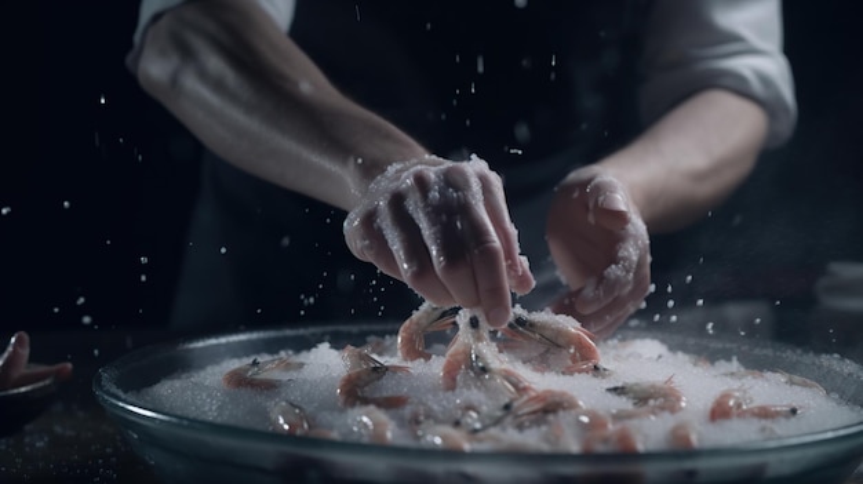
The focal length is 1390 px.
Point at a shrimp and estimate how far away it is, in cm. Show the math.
Location: (559, 339)
Opposite edges: (514, 316), (605, 370)
Apparent size = sqrt((605 - 514)**2 + (370 - 316)**2) = 106 px
Actual size ~ 6.2 cm
Depth = focal length * actual size / apparent size = 1390 * 6.2 / 106 = 81.3 cm
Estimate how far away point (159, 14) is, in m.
1.22
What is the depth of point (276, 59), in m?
1.13
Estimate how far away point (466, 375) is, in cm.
73.6
